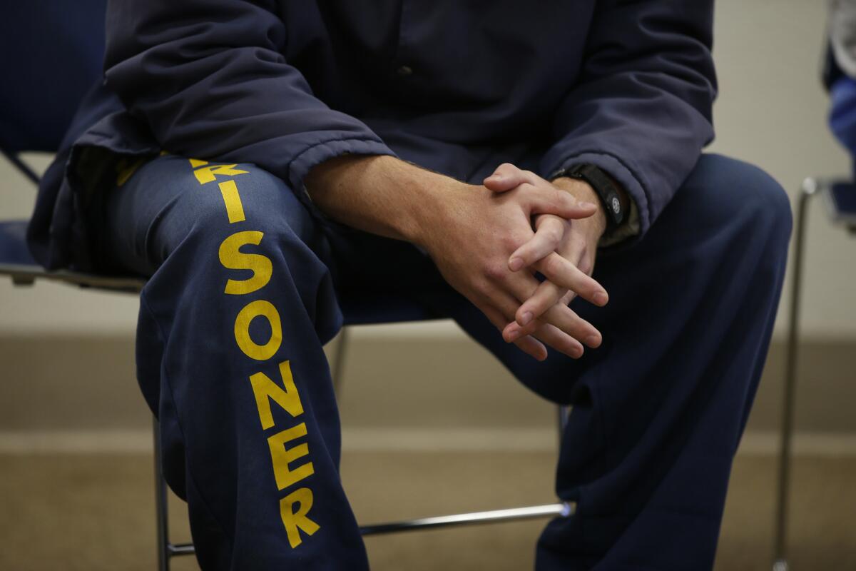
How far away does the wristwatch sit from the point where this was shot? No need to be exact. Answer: About 1.3 m.
